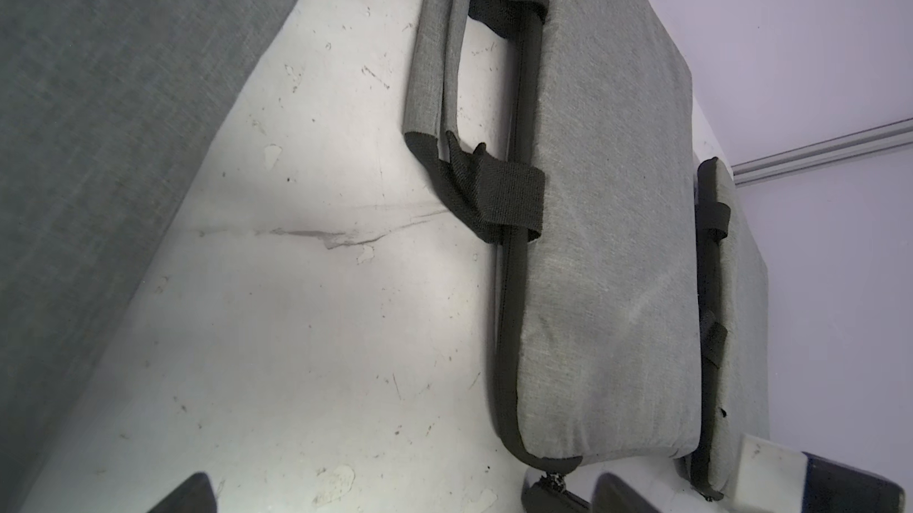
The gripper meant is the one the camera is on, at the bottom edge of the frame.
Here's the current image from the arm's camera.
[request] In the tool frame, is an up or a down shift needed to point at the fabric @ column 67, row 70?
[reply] Up.
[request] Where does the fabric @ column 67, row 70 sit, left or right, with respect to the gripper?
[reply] Left.
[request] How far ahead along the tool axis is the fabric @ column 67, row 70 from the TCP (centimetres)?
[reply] Roughly 4.1 cm.
